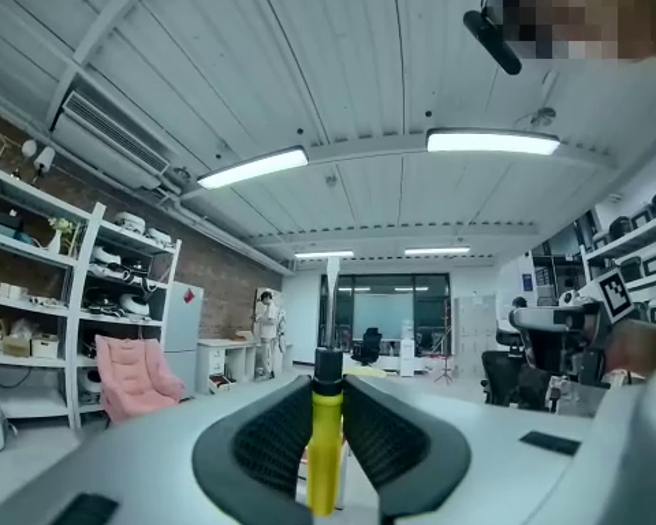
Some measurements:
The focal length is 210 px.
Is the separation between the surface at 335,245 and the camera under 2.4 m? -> no
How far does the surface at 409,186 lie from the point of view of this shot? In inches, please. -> The surface at 409,186 sits about 98.1 in away.
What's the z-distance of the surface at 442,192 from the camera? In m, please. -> I'd say 2.500 m.
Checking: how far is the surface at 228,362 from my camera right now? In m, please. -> About 3.387 m.
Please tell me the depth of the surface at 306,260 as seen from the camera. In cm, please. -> 567.6 cm from the camera.
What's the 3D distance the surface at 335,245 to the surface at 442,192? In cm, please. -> Straight line: 260.0 cm.
